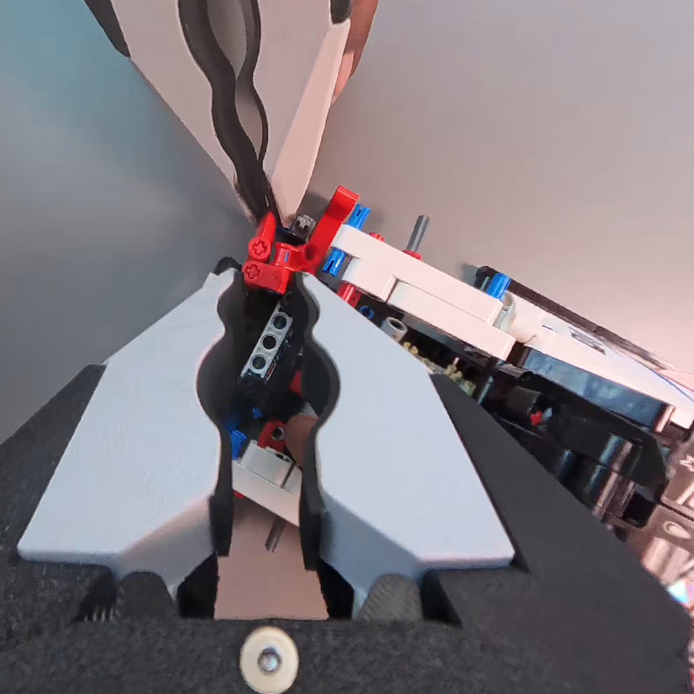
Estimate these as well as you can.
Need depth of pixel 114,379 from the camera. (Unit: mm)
Its depth is about 87 millimetres.
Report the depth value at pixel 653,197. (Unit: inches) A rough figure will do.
About 8 inches.
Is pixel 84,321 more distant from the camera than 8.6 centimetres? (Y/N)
Y.
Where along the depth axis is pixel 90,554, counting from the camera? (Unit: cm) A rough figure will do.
The camera is 6 centimetres from pixel 90,554.
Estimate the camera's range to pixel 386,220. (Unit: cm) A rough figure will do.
19 centimetres from the camera.
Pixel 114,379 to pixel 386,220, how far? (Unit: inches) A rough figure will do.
5 inches
